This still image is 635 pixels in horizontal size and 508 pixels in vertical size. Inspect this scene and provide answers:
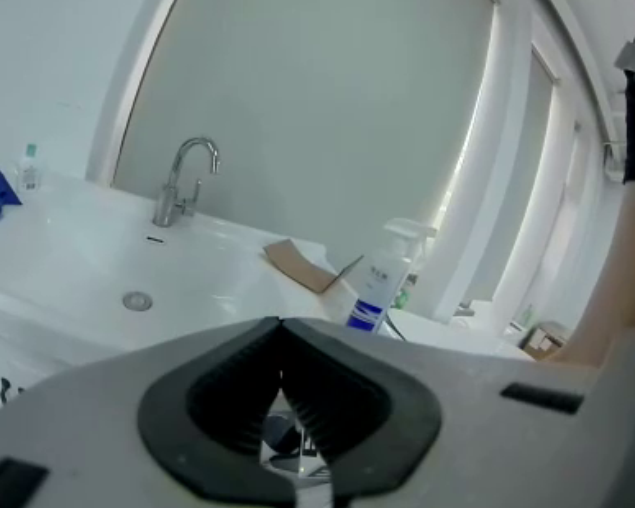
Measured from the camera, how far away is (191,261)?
1.779ft

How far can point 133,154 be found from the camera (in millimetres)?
645

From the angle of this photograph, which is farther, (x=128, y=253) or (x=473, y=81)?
(x=473, y=81)

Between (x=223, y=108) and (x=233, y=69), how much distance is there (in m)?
0.15

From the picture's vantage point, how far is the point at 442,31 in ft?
2.79

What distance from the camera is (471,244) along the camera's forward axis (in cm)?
122.2

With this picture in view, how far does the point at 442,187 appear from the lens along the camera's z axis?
1218mm

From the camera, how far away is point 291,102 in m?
0.77

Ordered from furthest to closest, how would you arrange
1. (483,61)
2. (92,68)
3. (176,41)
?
(483,61) → (176,41) → (92,68)

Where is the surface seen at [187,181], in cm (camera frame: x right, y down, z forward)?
(-45.3, -24.5, 75.6)

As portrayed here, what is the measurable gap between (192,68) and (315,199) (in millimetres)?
674

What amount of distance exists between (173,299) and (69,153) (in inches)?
20.91

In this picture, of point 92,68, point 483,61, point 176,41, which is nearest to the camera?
point 92,68

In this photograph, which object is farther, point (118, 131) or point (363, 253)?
point (363, 253)

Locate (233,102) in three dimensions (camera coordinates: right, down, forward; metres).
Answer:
(-0.278, -0.513, 0.698)

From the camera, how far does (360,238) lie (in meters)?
1.14

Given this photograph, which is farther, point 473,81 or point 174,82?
point 473,81

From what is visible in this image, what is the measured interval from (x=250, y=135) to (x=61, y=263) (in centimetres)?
68.7

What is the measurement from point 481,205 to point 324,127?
91.3cm

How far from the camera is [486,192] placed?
1146 mm

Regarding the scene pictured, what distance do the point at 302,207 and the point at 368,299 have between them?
604mm

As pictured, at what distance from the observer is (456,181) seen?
1.27 m

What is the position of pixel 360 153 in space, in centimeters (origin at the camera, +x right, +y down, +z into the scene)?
(18.5, -40.8, 95.8)
